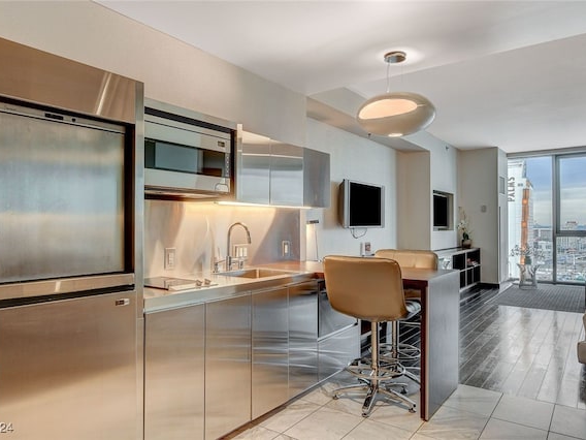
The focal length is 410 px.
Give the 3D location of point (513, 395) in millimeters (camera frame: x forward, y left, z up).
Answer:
(3053, -1626, -1292)

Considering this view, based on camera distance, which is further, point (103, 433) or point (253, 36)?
point (253, 36)

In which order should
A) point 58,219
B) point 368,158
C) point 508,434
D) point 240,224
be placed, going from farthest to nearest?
point 368,158
point 240,224
point 508,434
point 58,219

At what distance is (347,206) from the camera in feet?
16.2

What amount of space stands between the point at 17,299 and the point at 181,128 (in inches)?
47.4

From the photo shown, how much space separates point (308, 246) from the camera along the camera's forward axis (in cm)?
443

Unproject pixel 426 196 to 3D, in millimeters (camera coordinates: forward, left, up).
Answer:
(6824, -2213, 385)

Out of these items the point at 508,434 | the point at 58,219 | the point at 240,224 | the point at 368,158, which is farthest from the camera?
the point at 368,158

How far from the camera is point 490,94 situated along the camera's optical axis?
4842 mm

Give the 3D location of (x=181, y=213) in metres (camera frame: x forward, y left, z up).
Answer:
(2.72, 0.75, 0.04)

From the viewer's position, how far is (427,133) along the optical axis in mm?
6777

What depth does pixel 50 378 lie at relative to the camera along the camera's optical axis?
5.01 feet

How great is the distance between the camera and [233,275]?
3035 mm

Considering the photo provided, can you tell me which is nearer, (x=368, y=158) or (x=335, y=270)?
(x=335, y=270)

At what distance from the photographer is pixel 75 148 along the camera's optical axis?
1.65 m

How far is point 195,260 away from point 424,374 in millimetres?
1689

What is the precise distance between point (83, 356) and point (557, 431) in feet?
8.91

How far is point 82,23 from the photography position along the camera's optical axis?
215 centimetres

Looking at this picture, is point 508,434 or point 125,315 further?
point 508,434

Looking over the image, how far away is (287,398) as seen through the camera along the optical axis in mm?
2775

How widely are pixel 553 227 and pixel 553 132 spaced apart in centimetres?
258

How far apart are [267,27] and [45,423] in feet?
7.57

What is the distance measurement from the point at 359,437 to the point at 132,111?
86.3 inches
